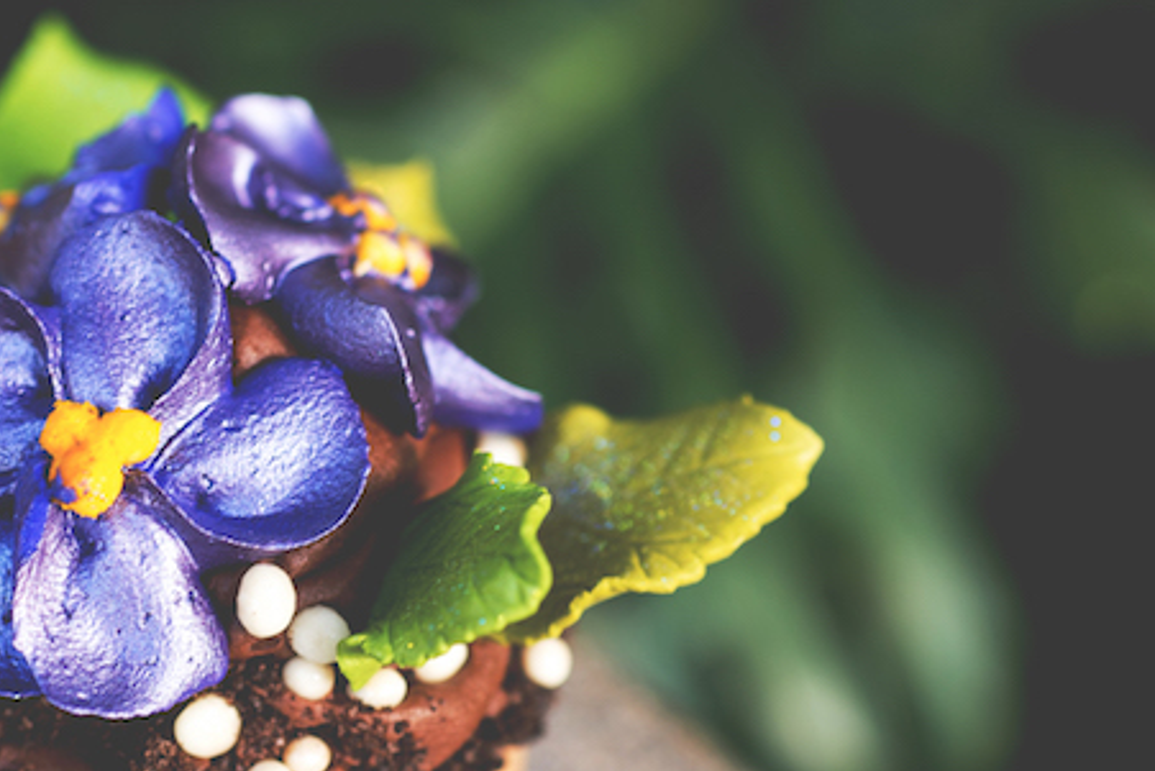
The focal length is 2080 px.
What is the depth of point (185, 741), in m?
0.171
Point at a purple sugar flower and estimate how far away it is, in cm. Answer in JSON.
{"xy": [96, 470], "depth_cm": 16.6}
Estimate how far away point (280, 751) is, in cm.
17.5
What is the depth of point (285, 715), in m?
0.175
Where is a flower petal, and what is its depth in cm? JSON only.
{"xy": [113, 613], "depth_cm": 16.7}
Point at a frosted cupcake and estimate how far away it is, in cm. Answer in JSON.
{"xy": [172, 598], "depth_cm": 16.8}
